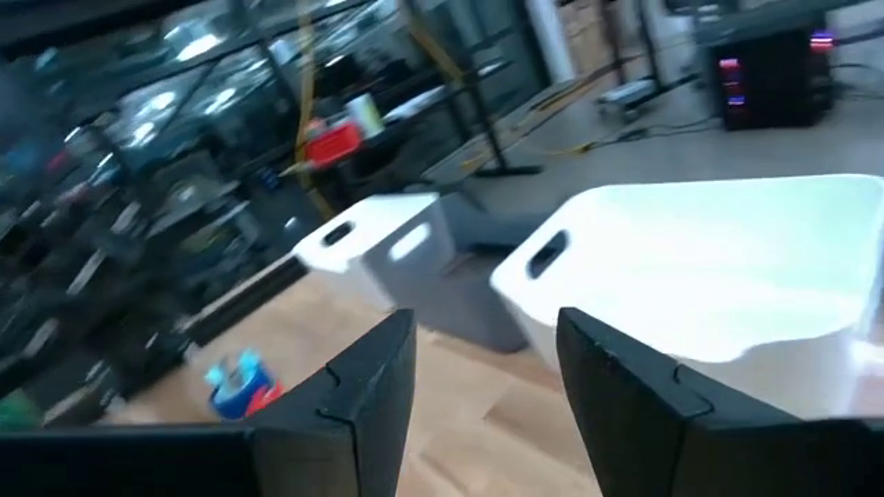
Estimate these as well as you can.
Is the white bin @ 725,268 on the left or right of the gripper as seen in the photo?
right
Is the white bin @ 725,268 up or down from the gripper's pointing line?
down
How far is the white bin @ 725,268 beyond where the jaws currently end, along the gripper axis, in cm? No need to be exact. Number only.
20
